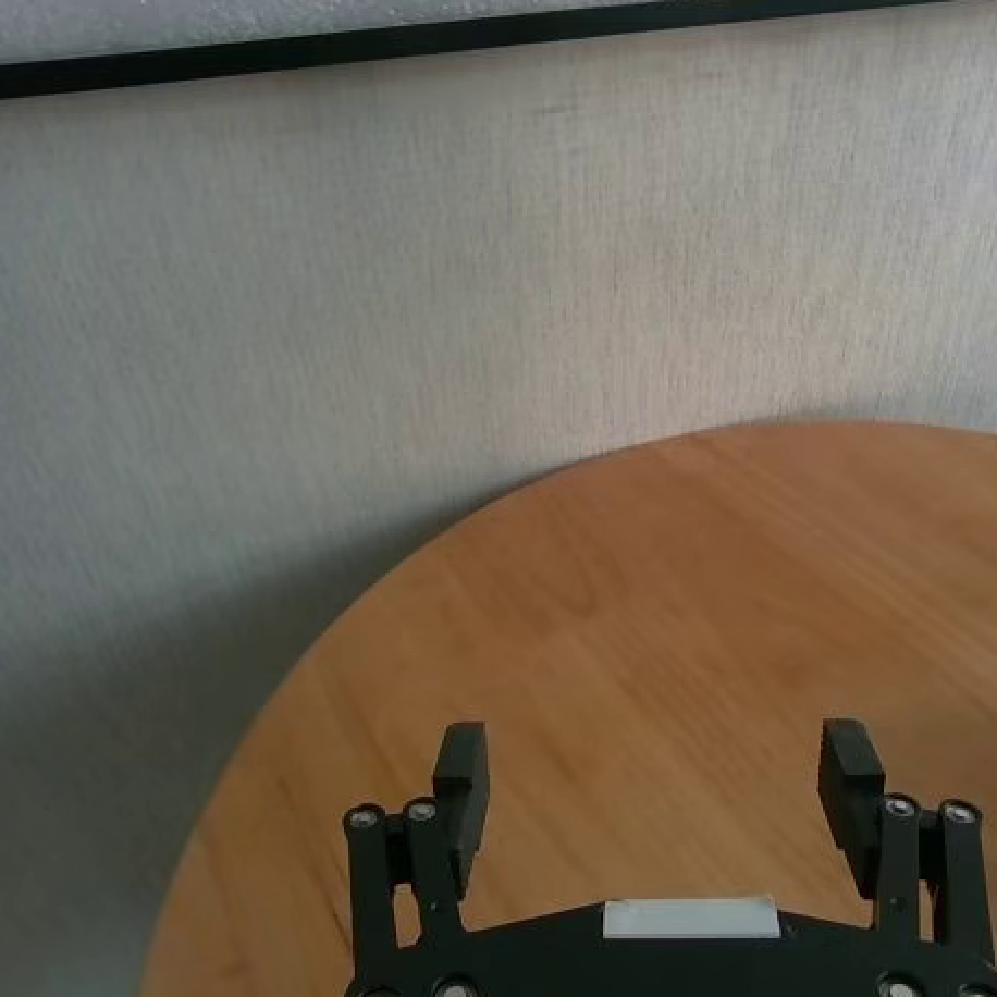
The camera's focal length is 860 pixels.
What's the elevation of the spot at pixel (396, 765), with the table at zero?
about 0cm

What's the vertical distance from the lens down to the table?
about 31cm

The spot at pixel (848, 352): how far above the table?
about 3cm

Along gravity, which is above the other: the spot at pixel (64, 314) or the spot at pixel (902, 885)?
the spot at pixel (902, 885)

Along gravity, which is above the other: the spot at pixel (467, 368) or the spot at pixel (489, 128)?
the spot at pixel (489, 128)

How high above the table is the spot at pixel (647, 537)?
about 0cm

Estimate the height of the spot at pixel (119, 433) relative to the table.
about 8cm

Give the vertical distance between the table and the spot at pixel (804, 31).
about 23cm

